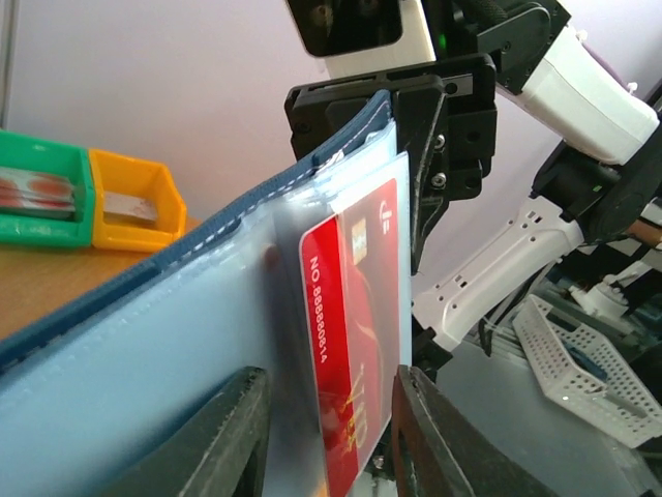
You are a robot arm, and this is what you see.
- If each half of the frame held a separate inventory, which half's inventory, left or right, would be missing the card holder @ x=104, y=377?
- right
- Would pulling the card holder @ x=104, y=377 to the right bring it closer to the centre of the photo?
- yes
